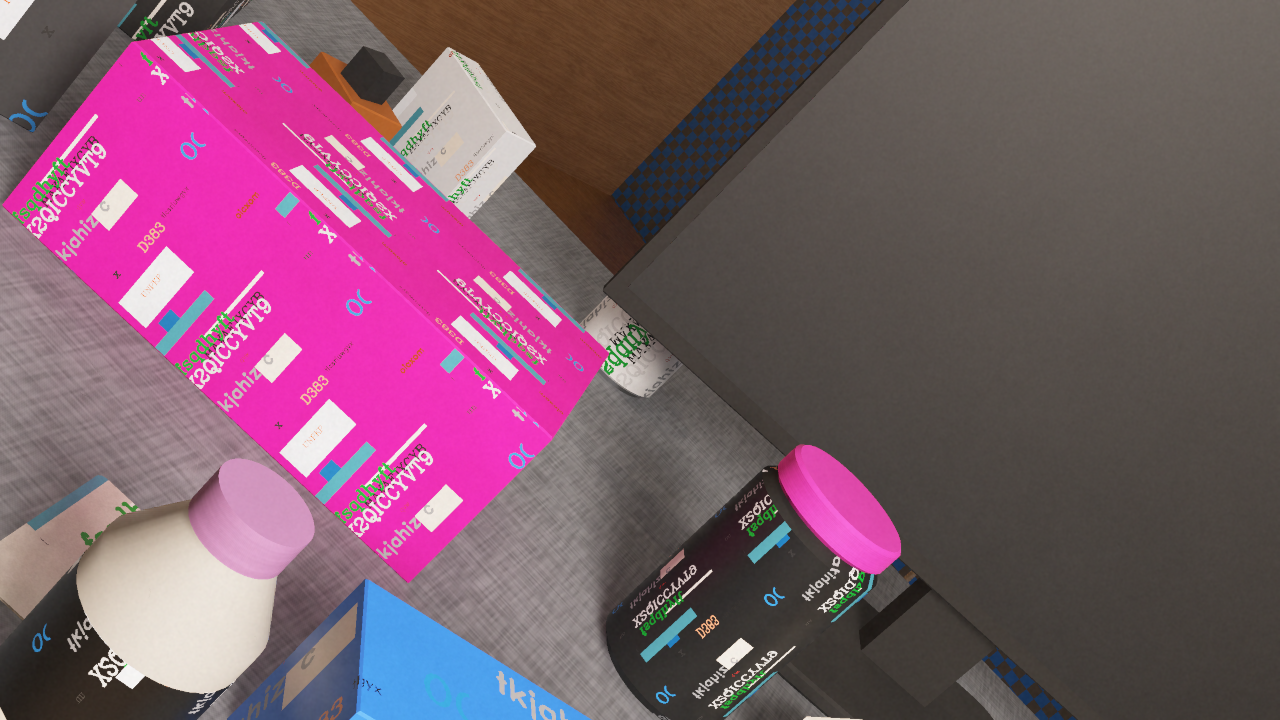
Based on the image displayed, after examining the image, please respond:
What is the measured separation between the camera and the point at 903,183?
864 millimetres

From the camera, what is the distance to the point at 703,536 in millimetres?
737

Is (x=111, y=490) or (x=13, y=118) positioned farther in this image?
(x=13, y=118)

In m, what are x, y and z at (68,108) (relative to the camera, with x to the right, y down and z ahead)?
(-0.269, -0.118, 0.756)

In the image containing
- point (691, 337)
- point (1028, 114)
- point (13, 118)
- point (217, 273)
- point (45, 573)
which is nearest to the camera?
point (45, 573)

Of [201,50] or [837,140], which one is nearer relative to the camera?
[201,50]

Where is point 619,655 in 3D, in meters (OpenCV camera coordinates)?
(-0.009, 0.136, 0.740)

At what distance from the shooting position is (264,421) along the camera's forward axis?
0.66 meters

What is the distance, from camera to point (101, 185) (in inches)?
25.27

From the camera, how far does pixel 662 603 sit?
73.4 cm

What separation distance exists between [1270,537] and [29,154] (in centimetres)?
68.8

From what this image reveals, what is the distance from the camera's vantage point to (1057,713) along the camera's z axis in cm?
363.9

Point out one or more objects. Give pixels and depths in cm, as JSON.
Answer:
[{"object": "block", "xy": [372, 75], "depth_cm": 95.8}, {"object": "jar", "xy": [751, 588], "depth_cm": 71.2}]

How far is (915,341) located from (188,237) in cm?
41.9

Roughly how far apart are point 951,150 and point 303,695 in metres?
0.51

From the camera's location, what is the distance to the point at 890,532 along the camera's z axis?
73.7 centimetres

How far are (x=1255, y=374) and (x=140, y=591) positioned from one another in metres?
0.67

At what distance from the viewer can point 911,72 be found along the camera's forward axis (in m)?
0.84
